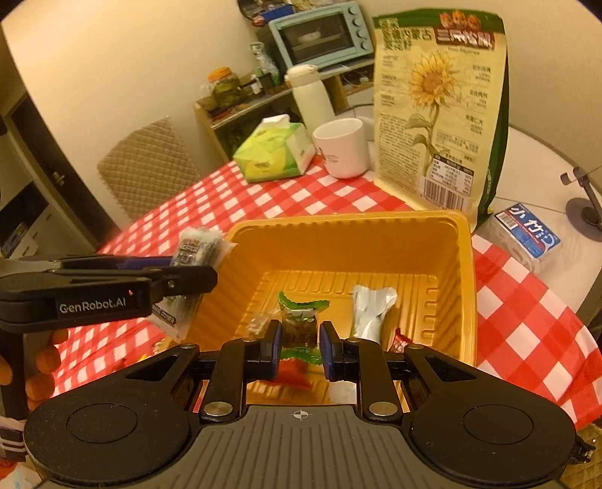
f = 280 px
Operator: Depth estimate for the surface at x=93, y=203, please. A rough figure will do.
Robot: about 259 cm
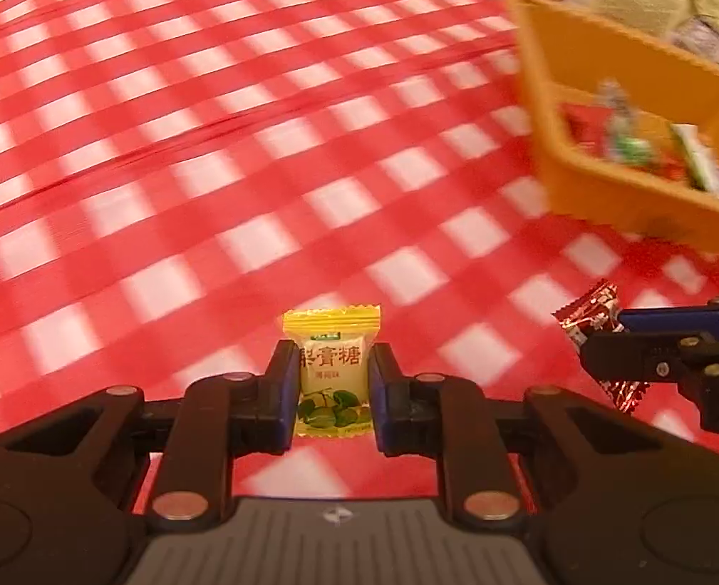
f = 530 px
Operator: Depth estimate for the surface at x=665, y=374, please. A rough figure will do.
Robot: about 17 cm
